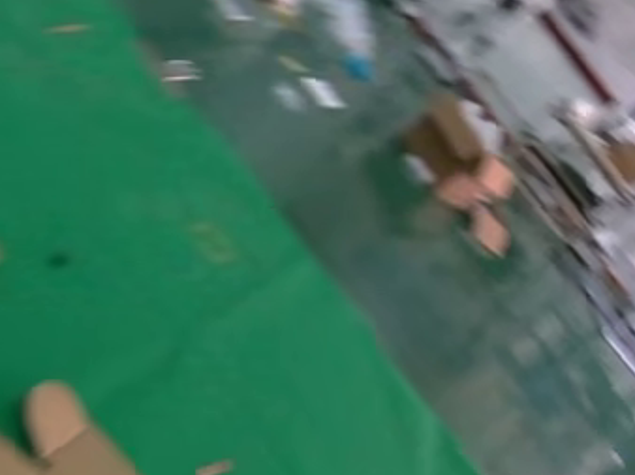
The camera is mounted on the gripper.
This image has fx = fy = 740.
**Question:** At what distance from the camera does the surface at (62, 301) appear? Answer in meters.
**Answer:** The surface at (62, 301) sits about 0.473 meters away.

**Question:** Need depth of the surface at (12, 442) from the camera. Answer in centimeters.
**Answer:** Looks like 37.8 centimeters.

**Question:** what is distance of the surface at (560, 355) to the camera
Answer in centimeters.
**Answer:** Maybe 469.4 centimeters.

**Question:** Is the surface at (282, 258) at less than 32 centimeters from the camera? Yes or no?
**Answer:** No

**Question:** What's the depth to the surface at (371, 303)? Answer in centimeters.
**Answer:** Its depth is about 304.4 centimeters.

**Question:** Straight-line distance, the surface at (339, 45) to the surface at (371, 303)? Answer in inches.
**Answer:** Estimated: 92.3 inches.

